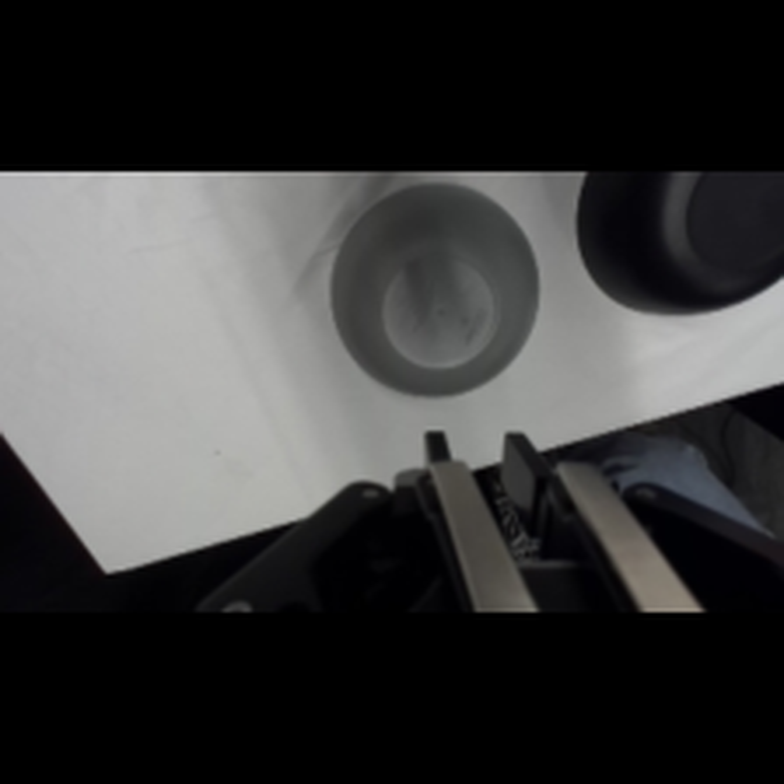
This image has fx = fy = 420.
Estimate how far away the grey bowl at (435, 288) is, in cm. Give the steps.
Actual span ~ 15.7 cm
Edges: (334, 290), (537, 290)
Span in pixels = 537 - 334 = 203 px
Depth = focal length * actual span / span in pixels = 420 * 15.7 / 203 = 32.5 cm
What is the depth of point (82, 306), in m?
0.365
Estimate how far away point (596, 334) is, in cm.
37.7
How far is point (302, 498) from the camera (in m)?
0.442
